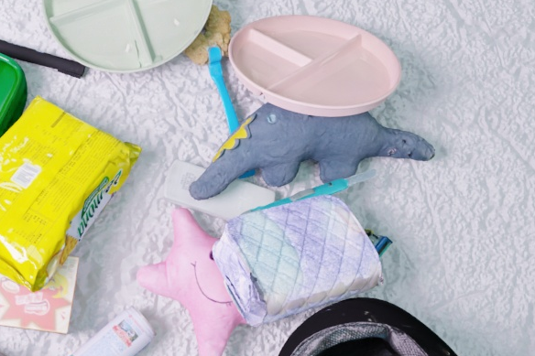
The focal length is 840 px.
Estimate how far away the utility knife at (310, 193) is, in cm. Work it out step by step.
Opposite edges: (250, 212), (374, 171)
Physical size across the line of sight ~ 17.2 cm
Apparent size = sqrt((374 - 250)**2 + (212 - 171)**2) = 131 px
Distance from the camera = focal length * physical size / apparent size = 840 * 17.2 / 131 = 110.3 cm
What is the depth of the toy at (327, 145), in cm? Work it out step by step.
Opposite edges: (190, 185), (434, 151)
Physical size across the line of sight ~ 32.9 cm
Apparent size = sqrt((434 - 190)**2 + (185 - 151)**2) = 246 px
Distance from the camera = focal length * physical size / apparent size = 840 * 32.9 / 246 = 112.3 cm
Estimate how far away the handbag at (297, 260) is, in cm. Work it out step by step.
Opposite edges: (224, 281), (368, 236)
Physical size across the line of sight ~ 18.8 cm
Apparent size = sqrt((368 - 224)**2 + (281 - 236)**2) = 151 px
Distance from the camera = focal length * physical size / apparent size = 840 * 18.8 / 151 = 104.6 cm
